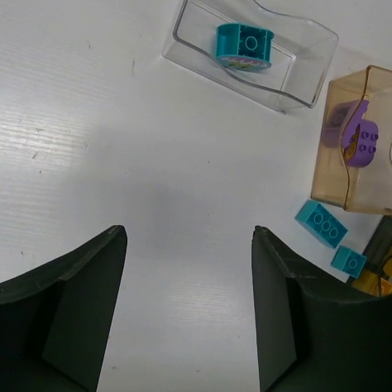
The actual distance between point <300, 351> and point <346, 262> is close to 40.4 cm.
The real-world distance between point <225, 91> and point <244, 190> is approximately 11.6 cm.
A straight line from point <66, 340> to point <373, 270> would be 48.4 cm long.
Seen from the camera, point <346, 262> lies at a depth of 43.2 cm.
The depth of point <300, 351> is 7.3 cm.
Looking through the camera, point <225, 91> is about 36.7 cm away.
